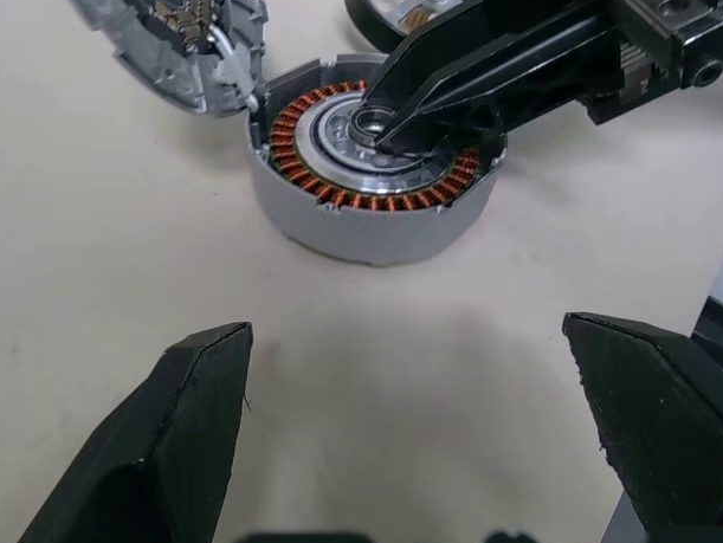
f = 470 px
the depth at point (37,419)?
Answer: 11.7 cm.
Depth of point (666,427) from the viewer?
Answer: 7.0 cm.
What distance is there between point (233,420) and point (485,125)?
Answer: 11.0 cm.
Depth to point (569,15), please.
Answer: 11.8 cm.
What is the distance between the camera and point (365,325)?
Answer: 14.5 cm.
